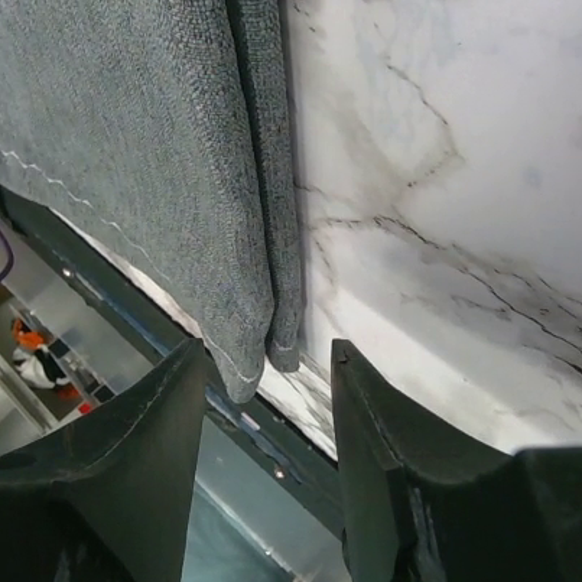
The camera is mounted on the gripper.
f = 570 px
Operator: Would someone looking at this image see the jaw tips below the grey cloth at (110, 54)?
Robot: Yes.
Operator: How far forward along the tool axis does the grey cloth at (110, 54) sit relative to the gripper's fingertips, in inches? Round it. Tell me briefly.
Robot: 3 inches or so.
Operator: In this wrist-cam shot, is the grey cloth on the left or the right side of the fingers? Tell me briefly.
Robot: Going by the photo, left.
